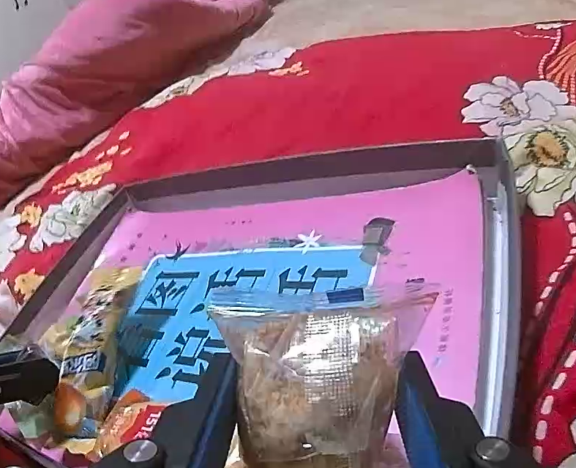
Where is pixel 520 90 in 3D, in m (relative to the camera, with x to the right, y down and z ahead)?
(0.198, -0.126, 0.338)

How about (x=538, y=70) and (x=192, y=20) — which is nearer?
(x=538, y=70)

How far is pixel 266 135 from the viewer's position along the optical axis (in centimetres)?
42.3

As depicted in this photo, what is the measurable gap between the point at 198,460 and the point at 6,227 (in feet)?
1.63

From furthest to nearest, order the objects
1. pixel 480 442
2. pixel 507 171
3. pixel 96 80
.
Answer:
1. pixel 96 80
2. pixel 507 171
3. pixel 480 442

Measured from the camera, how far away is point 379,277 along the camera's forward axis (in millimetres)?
224

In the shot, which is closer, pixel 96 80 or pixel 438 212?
pixel 438 212

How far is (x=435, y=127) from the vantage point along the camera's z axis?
328 mm

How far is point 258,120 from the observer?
45.9cm

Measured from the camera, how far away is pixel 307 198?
0.992 feet

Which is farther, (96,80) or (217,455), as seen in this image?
(96,80)

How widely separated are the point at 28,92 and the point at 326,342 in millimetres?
819

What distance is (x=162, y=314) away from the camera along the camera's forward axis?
0.875ft

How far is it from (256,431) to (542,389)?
10.3 cm

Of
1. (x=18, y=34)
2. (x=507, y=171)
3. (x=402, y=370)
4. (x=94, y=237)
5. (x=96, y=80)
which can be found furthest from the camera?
(x=18, y=34)

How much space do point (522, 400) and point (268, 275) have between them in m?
0.16

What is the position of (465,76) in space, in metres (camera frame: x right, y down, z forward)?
(0.166, -0.151, 0.386)

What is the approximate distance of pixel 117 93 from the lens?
2.559 ft

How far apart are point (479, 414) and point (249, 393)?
92 mm

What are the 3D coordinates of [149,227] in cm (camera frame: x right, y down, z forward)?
(-11.2, -0.6, 35.4)

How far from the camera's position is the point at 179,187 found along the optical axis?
35.3 cm

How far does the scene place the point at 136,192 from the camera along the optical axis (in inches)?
14.66

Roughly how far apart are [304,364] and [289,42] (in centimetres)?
74.8
